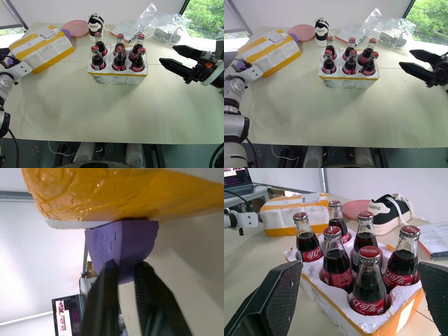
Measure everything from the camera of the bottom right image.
Looking through the camera, point (226, 221) is about 48 cm away.
The camera is separated from point (332, 256) by 27 cm.
The distance between the camera and point (325, 267) comes out to 28 cm.
